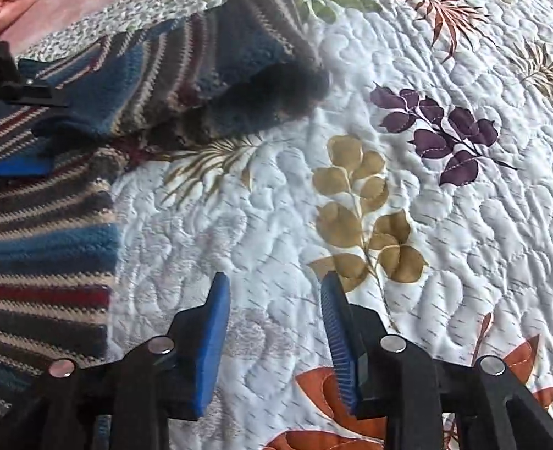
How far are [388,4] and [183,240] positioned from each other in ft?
0.84

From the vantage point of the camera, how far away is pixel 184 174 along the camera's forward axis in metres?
0.21

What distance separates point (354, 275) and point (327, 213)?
0.04m

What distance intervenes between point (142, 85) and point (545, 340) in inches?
11.20

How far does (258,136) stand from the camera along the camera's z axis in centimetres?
20.7

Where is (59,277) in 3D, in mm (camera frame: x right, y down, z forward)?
(-142, 38, 187)

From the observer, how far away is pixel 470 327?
136mm

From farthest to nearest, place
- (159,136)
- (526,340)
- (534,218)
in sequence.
(159,136) → (534,218) → (526,340)

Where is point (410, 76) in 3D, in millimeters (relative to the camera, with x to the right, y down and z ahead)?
(92, -99, 201)

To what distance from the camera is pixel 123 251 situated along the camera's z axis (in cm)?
19.7

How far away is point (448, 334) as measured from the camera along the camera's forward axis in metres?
0.14

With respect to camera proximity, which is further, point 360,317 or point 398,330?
point 398,330

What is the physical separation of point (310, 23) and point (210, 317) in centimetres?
24.7

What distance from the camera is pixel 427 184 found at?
16.9cm

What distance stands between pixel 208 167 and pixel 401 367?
16.8 centimetres

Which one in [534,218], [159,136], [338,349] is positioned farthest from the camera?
[159,136]

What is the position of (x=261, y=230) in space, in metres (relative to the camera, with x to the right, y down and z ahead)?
(-0.008, 0.003, 0.180)

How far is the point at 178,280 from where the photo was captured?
0.18 m

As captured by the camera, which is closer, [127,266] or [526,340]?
[526,340]

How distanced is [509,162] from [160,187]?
21.8cm

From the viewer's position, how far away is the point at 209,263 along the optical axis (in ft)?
0.59

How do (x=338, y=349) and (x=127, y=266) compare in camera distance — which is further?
(x=127, y=266)

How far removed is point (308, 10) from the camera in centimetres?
25.2
